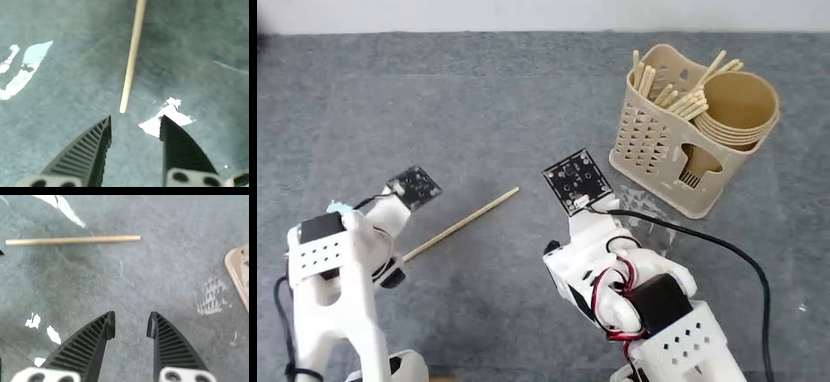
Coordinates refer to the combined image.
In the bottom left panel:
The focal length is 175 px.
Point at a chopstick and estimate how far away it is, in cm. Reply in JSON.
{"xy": [74, 240], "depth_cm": 26.0}
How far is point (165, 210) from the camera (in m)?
0.273
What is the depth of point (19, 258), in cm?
25.3
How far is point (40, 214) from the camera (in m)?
0.268
